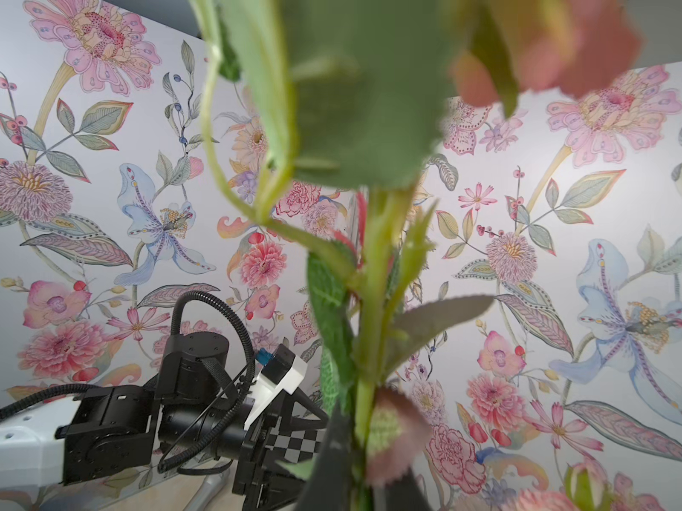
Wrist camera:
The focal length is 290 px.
The spot at pixel (x=661, y=197) and the spot at pixel (x=495, y=162): which one is nearer to the camera?
A) the spot at pixel (x=661, y=197) B) the spot at pixel (x=495, y=162)
A) the spot at pixel (x=661, y=197)
How far into the scene is the spot at pixel (x=391, y=430), counting from the camera?
A) 29 cm B) 15 cm C) 7 cm
C) 7 cm
Please estimate how far the spot at pixel (x=391, y=430) lies from the spot at pixel (x=264, y=281).
A) 117 cm B) 78 cm
B) 78 cm
Which is farther out, the spot at pixel (x=264, y=281) or the spot at pixel (x=68, y=76)?
A) the spot at pixel (x=264, y=281) B) the spot at pixel (x=68, y=76)
A) the spot at pixel (x=264, y=281)
Could you estimate how far the spot at pixel (x=537, y=302) is from the camera?
A) 20 cm B) 52 cm C) 32 cm D) 13 cm
B) 52 cm
Find the distance between the spot at pixel (x=651, y=178) and the camera.
A) 40 cm B) 19 cm C) 13 cm D) 27 cm
A) 40 cm
Say how far the spot at pixel (x=651, y=178) is from the spot at pixel (x=68, y=76).
A) 95 cm B) 66 cm
A) 95 cm
